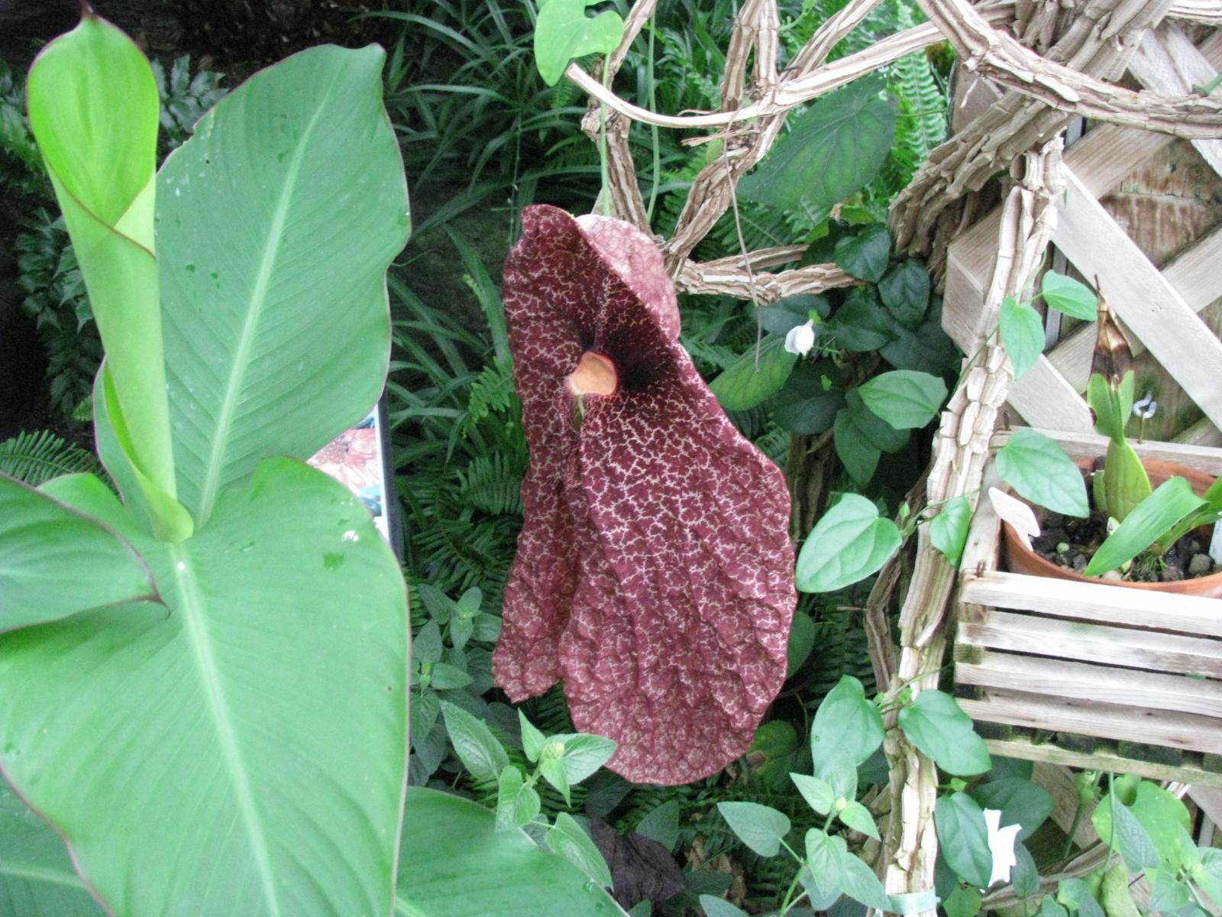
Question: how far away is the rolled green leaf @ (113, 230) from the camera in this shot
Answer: 60.0 cm.

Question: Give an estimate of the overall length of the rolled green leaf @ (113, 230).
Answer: 24.0 cm.

